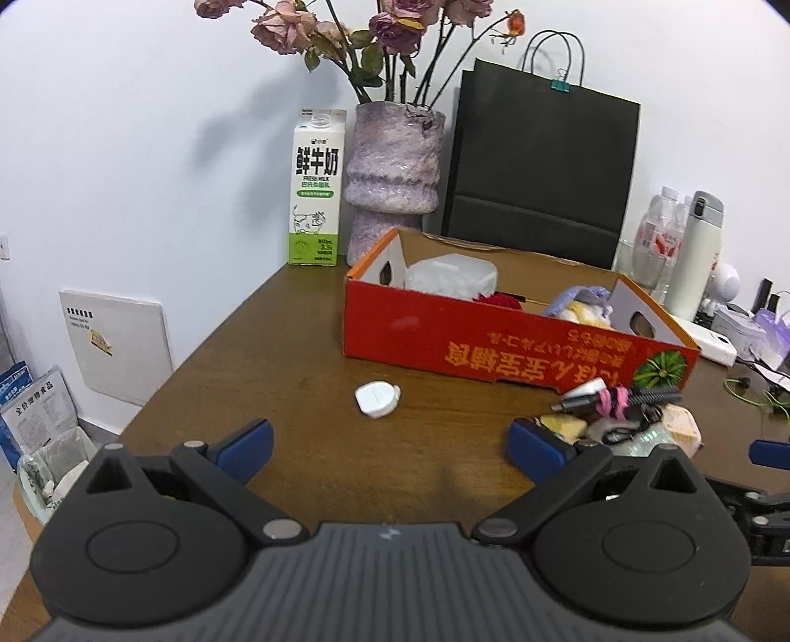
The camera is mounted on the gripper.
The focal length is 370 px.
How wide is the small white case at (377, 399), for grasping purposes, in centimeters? 3
